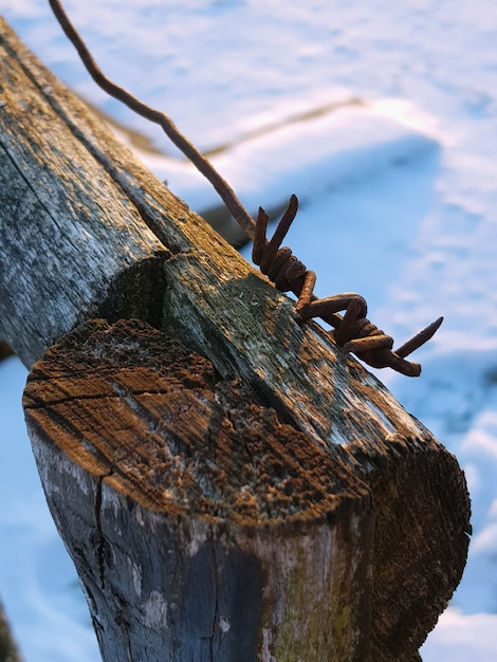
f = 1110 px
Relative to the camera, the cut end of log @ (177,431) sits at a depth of 29.2 cm.
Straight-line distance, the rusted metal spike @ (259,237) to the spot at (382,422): 8.1 cm.
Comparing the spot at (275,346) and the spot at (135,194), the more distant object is the spot at (135,194).
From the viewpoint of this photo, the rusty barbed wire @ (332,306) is 34.4 cm away.
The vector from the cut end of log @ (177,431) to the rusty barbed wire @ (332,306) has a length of 7.6 cm.
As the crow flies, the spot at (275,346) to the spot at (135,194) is 10.3 cm.
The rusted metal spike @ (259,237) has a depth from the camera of 36.2 cm.
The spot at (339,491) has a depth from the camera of 28.1 cm.
